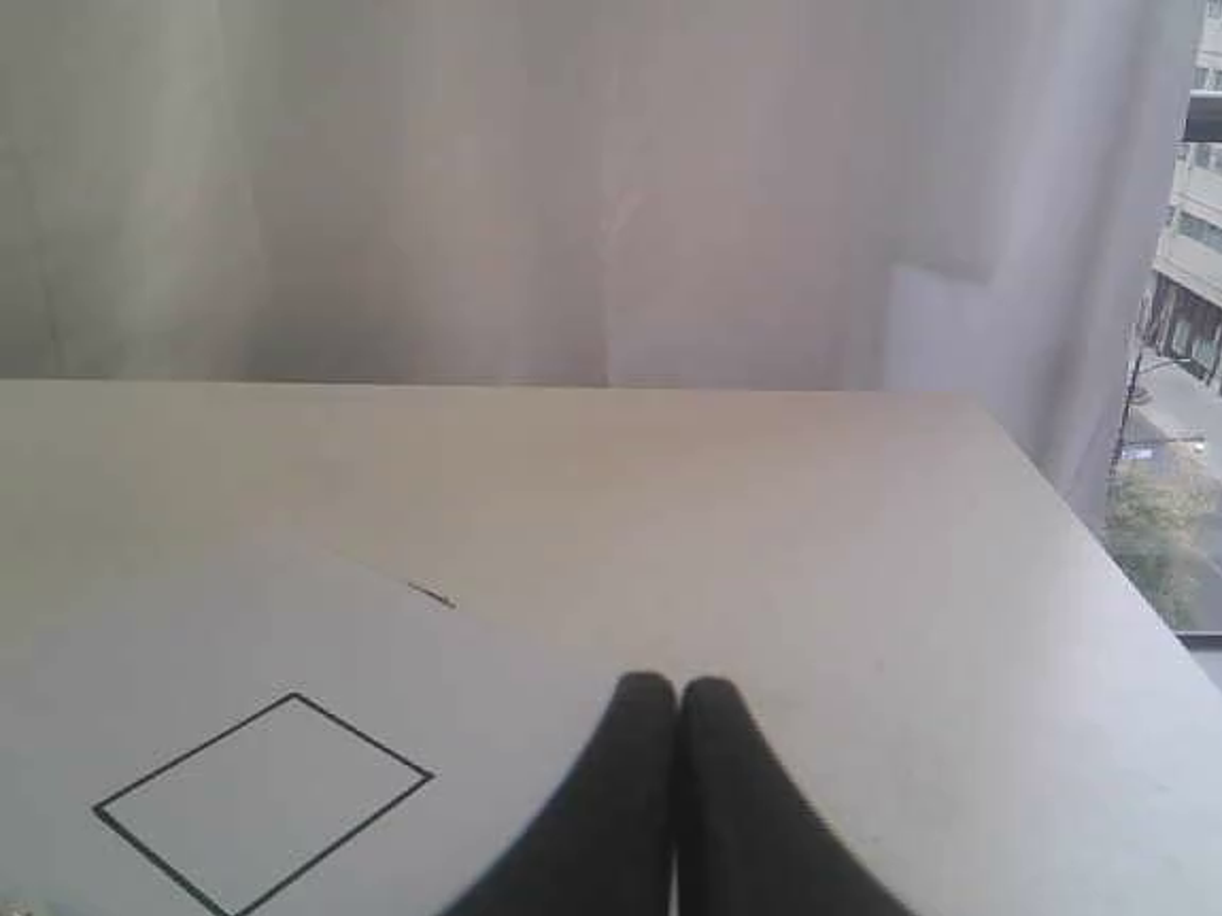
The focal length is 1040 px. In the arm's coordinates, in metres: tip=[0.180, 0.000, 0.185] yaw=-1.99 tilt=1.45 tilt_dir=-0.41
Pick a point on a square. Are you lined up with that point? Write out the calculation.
Square: at (239, 817)
Where the gripper would land if lowered vertically: below the image
Offset right in the image ≈ -0.157 m
Offset up in the image ≈ 0.182 m
Image right, in the arm's axes = (cos(yaw), sin(yaw)) = (cos(-1.99), sin(-1.99)) = (-0.407, -0.913)
Image up, in the arm's axes = (-sin(yaw), cos(yaw)) = (0.913, -0.407)
Move = offset right · image right + offset up · image up = -0.157 · (-0.407, -0.913) + 0.182 · (0.913, -0.407) = (0.230, 0.069) m
Goal = tip + move = (0.180, 0.000) + (0.230, 0.069) = (0.410, 0.069) m
Length of the move = √(0.230² + 0.069²) = 0.240 m
Lined up (within 0.02 m)? 0.240 ≥ 0.02, so no
